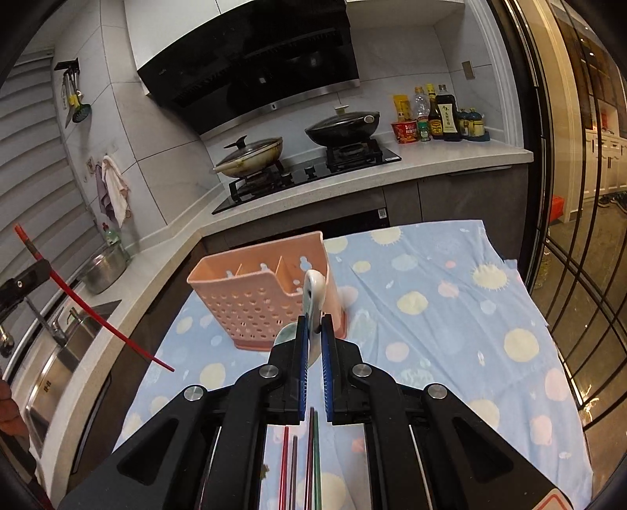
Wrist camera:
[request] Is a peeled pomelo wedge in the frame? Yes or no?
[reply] no
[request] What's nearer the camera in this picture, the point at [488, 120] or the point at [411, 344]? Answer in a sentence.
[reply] When the point at [488, 120] and the point at [411, 344] are compared by distance to the camera, the closer is the point at [411, 344].
